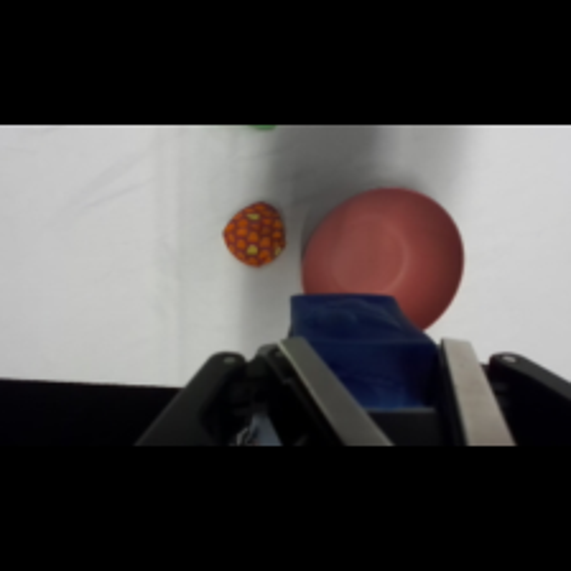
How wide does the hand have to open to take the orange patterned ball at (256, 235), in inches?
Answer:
That'd be about 2.7 inches.
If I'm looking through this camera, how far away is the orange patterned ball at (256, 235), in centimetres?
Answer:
Somewhere near 33.0 centimetres.
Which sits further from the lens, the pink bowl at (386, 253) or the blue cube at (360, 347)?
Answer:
The pink bowl is the farther one.
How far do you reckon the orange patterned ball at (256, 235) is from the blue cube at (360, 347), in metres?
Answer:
That's roughly 0.234 metres.
